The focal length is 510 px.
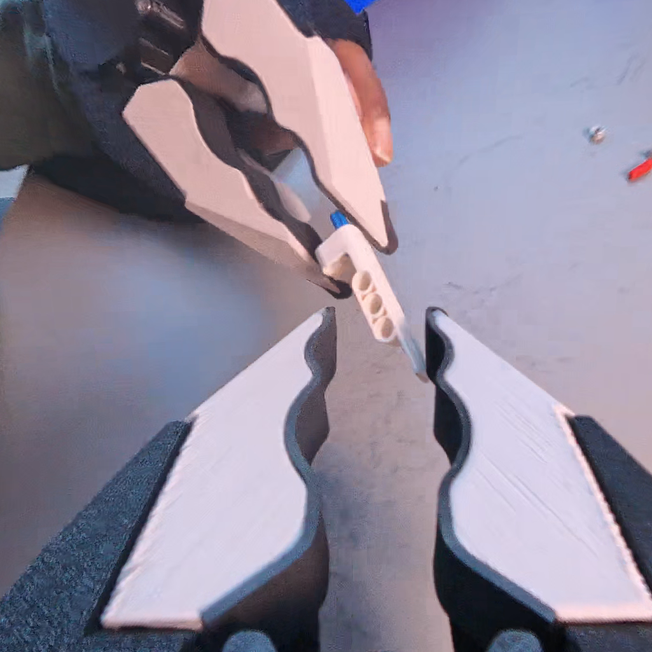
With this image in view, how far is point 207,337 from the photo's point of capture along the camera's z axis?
25.8cm

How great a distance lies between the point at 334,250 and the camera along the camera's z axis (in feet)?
0.51

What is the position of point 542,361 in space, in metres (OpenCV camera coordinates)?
(0.092, 0.016, 0.205)

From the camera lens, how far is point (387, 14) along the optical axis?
41.0cm

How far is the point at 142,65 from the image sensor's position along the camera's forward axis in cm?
19.7

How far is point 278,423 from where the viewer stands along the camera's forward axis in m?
0.09

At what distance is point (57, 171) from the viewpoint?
0.36 metres

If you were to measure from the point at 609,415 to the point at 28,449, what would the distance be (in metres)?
0.25

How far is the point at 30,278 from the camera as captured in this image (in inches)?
12.41

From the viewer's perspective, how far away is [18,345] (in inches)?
11.24

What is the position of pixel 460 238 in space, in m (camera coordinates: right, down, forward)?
(0.071, -0.043, 0.258)

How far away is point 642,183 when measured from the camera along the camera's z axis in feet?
0.82

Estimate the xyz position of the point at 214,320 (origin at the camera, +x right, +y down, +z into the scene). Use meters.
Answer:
(-0.052, -0.001, 0.263)
